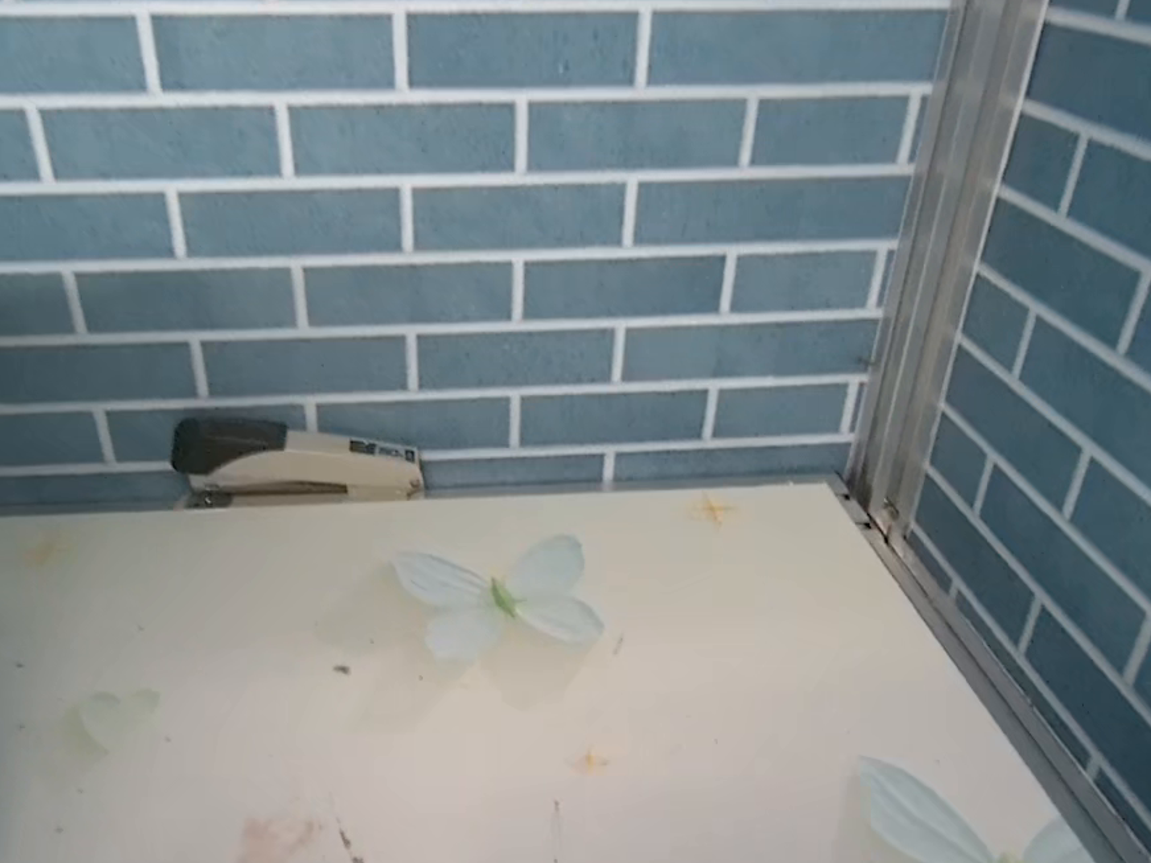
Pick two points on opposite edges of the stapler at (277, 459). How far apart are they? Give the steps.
True size ~ 15.0 cm
Edge pixels: (169, 459), (419, 459)
Size in pixels = 419 - 169 = 250 px
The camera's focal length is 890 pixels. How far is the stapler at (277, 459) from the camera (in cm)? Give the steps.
Depth = focal length * true size / size in pixels = 890 * 15.0 / 250 = 53.4 cm
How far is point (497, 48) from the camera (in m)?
0.45
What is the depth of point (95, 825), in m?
0.34
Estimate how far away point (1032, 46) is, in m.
0.45
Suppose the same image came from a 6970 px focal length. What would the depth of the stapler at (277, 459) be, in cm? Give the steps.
Depth = focal length * true size / size in pixels = 6970 * 15.0 / 250 = 418.2 cm
